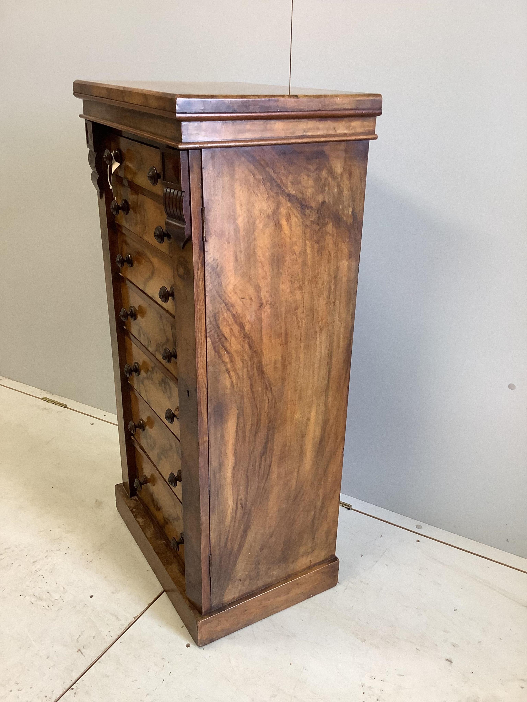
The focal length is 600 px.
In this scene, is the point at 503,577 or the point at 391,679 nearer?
the point at 391,679

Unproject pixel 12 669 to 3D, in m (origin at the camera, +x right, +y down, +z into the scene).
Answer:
(-0.60, 0.76, 1.42)

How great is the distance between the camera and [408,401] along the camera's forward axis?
1.83 metres

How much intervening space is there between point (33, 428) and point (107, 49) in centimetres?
147

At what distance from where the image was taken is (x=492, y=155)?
4.92ft

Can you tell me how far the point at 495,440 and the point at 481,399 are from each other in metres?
0.13

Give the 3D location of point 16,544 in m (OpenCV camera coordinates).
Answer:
(-0.75, 0.59, 1.82)

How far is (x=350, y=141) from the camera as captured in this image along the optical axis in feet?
4.02

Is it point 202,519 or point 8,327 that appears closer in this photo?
point 202,519

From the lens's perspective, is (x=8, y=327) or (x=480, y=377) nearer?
(x=480, y=377)

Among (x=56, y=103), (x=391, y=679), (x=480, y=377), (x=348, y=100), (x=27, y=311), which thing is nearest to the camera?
(x=348, y=100)

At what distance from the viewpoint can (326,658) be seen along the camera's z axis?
1.45 meters

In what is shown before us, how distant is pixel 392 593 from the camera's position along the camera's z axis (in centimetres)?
166

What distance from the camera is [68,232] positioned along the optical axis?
7.80 feet

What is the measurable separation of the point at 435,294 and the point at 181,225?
0.87 m

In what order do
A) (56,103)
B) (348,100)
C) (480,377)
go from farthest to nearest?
(56,103) → (480,377) → (348,100)

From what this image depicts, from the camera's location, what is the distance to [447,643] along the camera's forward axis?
1.50 m

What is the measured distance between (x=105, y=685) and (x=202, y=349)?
2.73ft

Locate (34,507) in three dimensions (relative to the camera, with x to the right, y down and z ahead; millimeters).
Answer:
(-763, 520, 1987)

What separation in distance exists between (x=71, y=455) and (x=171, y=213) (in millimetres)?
1452

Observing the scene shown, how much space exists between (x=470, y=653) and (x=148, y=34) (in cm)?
203

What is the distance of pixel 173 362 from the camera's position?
1.38 metres

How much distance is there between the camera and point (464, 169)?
154 cm
